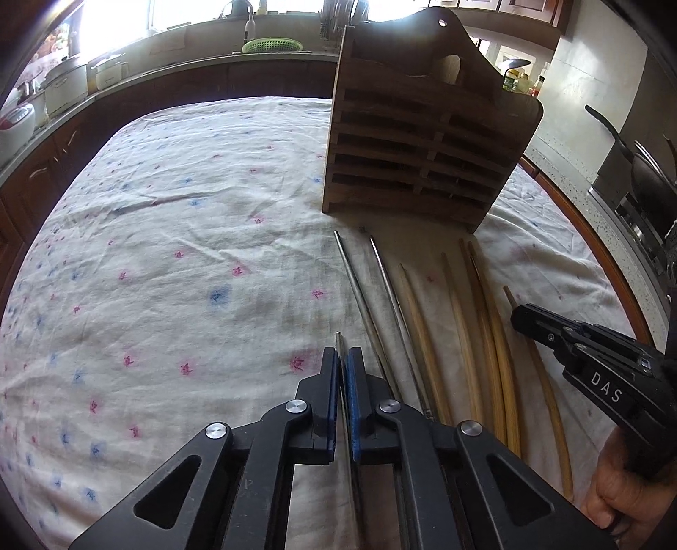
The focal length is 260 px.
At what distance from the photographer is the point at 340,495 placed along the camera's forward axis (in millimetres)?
94

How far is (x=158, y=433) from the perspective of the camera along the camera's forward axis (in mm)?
91

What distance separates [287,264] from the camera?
6.44 inches

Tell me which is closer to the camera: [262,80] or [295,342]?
[295,342]

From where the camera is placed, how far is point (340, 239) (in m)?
0.184

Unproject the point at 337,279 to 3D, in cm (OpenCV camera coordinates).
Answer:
(-0.4, -0.6, 16.4)

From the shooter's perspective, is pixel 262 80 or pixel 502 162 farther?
pixel 262 80

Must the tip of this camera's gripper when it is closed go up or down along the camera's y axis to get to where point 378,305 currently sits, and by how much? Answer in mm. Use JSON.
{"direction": "up", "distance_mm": 25}

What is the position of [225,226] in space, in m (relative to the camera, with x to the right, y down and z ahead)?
(-0.085, -0.046, 0.174)

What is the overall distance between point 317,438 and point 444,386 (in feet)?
0.307

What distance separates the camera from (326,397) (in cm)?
8.6

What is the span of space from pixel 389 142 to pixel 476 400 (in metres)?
0.172

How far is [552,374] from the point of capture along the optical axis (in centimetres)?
14.9

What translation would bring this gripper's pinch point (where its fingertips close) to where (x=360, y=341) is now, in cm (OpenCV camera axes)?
(1.0, -0.6, 1.2)

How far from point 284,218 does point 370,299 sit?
89mm

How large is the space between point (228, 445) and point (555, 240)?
39.3 cm

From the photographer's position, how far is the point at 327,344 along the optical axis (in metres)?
0.138

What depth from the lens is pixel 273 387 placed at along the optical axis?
119 millimetres

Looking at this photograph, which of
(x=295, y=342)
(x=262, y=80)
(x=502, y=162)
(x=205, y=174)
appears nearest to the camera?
(x=295, y=342)

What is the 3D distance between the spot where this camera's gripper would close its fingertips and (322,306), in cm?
3.4

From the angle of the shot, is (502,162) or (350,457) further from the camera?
(502,162)

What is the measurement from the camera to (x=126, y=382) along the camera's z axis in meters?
0.100

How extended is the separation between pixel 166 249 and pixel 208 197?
2.47 inches

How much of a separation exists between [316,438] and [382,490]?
2.57 inches

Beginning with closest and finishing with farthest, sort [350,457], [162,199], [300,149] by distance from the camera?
[350,457] < [162,199] < [300,149]

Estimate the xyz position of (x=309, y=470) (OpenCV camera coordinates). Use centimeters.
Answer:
(-1.5, 8.3, 9.9)

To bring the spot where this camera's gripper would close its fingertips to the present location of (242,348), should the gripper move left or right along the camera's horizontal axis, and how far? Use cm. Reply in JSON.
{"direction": "left", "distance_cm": 5.2}
